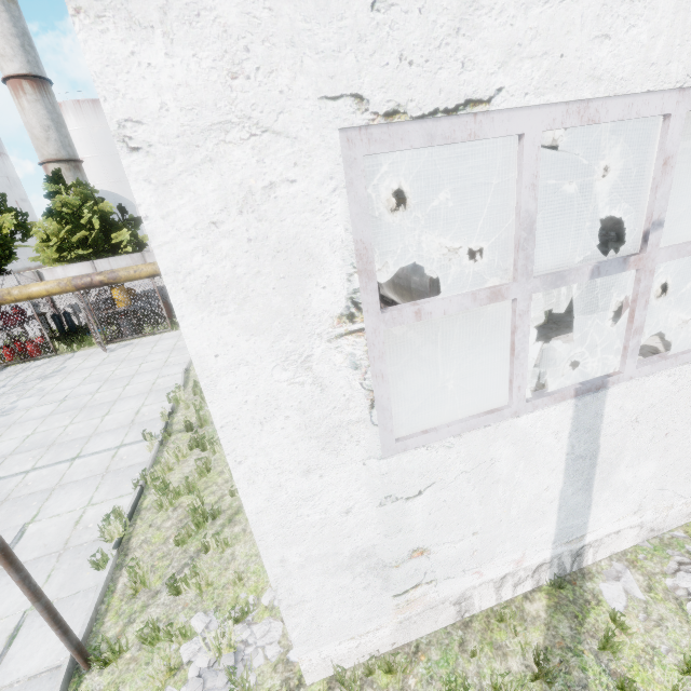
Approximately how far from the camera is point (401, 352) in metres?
11.1

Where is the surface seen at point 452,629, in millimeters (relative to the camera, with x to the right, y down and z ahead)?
(1268, 3358, 4078)

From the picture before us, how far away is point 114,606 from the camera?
494cm

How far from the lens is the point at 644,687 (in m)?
3.41

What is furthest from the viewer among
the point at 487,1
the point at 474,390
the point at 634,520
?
the point at 474,390

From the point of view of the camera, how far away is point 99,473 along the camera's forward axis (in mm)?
7805

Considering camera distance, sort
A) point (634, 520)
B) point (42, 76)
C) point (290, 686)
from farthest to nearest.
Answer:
point (42, 76)
point (634, 520)
point (290, 686)

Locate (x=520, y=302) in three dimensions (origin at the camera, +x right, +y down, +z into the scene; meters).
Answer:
(1.45, -0.35, 2.86)

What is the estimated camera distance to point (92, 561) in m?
5.40

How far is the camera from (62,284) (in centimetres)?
283

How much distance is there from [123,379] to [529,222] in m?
14.1

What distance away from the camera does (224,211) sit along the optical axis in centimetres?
203

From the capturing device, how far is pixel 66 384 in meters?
13.1

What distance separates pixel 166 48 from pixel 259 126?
0.53 m

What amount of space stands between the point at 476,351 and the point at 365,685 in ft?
27.4

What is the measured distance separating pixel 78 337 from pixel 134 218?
887cm

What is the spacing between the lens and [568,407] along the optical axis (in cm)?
339

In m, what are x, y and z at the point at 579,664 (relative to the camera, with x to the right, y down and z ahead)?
(2.46, 3.35, 3.63)

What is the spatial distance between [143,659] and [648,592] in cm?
620

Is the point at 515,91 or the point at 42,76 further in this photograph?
the point at 42,76

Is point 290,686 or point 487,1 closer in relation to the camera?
point 487,1

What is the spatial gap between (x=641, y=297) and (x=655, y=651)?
373 centimetres

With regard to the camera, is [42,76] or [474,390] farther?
[42,76]
